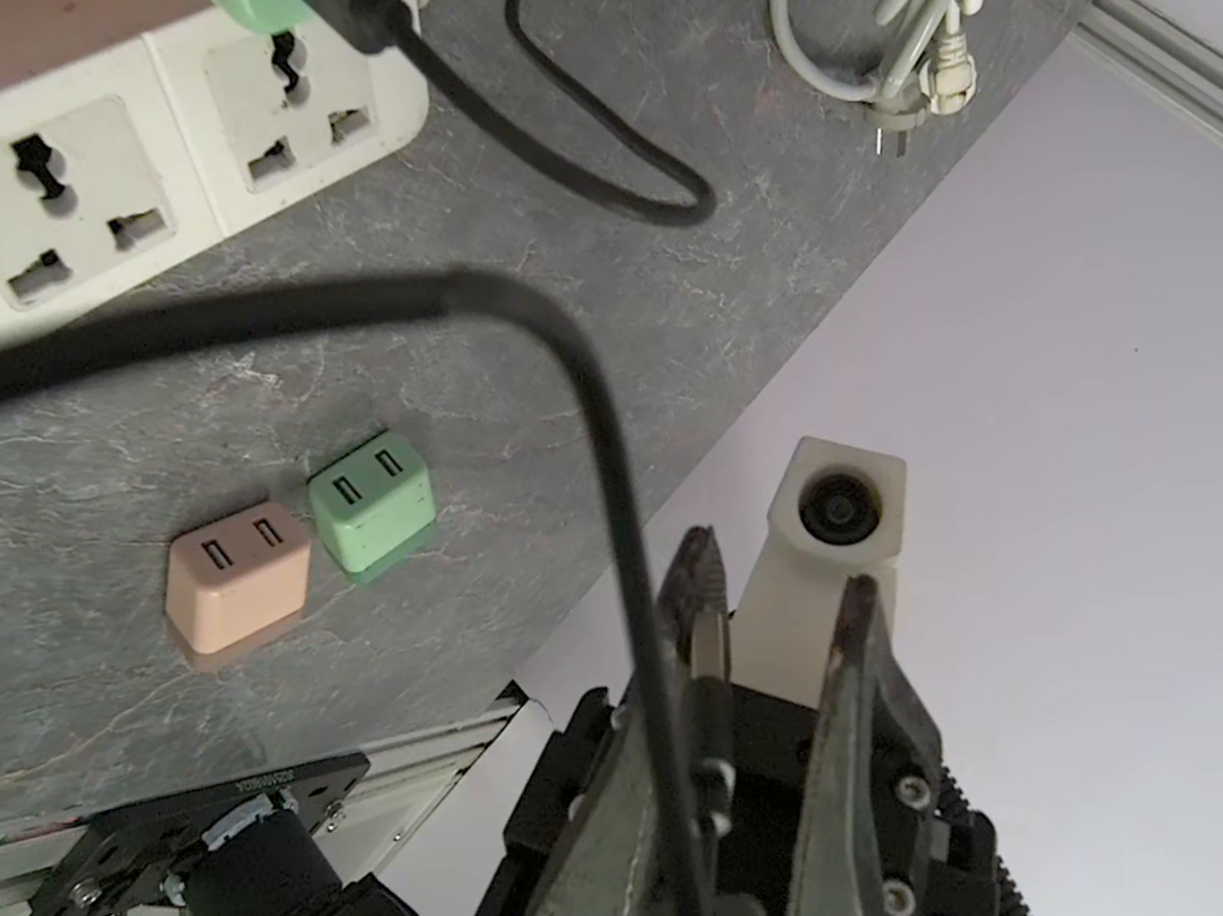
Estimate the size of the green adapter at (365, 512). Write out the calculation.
True size ≈ 4.4 cm
Opposite edges: (322, 540), (427, 472)
Apparent size = sqrt((427 - 322)^2 + (540 - 472)^2) = 125 px
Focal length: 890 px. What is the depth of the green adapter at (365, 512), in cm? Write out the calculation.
Distance = focal length * true size / apparent size = 890 * 4.4 / 125 = 31.3 cm
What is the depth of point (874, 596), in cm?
18.9
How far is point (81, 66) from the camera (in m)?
0.152
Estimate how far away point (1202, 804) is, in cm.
64.0
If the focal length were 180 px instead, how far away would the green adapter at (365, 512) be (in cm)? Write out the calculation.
Distance = focal length * true size / apparent size = 180 * 4.4 / 125 = 6.3 cm
